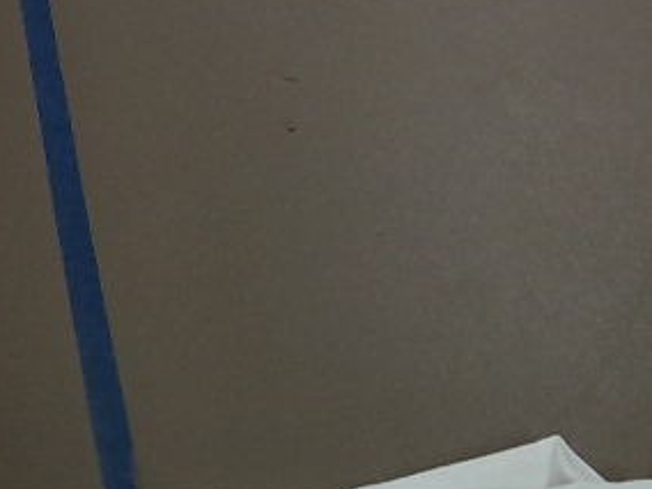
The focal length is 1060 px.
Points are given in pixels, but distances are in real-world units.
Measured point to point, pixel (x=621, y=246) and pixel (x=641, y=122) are 4.8 cm apart.
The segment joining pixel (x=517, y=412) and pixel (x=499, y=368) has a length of 1.4 cm.
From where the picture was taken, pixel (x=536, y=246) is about 31.5 cm away.
